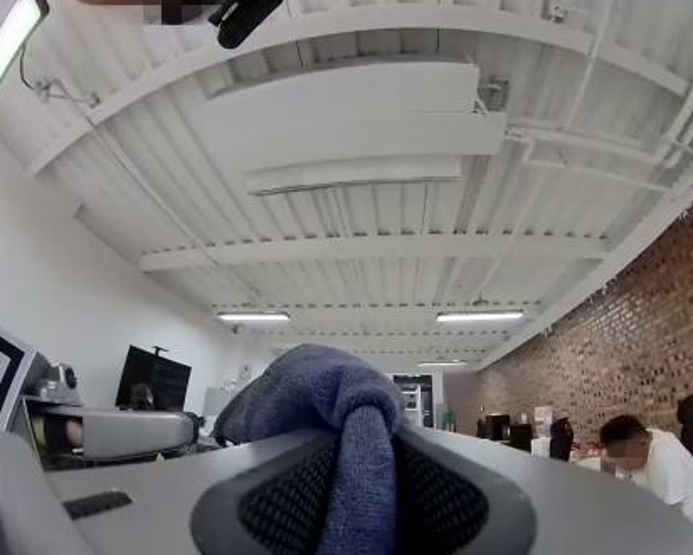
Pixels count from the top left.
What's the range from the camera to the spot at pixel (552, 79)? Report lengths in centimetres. About 105.8 centimetres.
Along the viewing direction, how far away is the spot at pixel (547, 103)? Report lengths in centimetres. Roughly 119.4 centimetres from the viewpoint.
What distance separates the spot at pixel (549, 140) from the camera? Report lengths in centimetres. The camera is 112.8 centimetres from the spot at pixel (549, 140).
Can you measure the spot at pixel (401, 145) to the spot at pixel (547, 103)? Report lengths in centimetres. Roughly 110.1 centimetres.
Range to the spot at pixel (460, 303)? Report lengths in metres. Roughly 3.711 metres from the viewpoint.
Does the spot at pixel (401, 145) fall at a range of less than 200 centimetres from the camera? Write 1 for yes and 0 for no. 1
